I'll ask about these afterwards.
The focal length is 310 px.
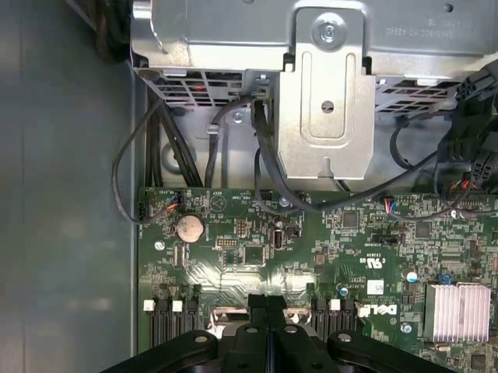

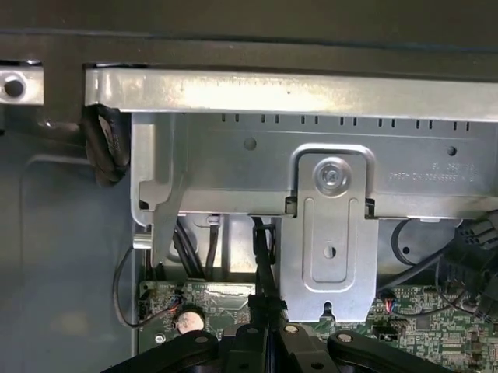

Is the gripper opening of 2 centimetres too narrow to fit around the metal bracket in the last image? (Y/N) Y.
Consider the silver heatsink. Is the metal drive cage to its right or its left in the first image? Left.
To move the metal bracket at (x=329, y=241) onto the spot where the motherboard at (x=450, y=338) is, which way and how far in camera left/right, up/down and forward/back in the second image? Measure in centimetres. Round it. Right 12 centimetres, then down 9 centimetres, then forward 9 centimetres.
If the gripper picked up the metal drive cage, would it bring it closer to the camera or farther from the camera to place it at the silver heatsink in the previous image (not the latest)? Farther.
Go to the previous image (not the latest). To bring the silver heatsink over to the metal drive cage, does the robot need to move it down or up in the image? Up.
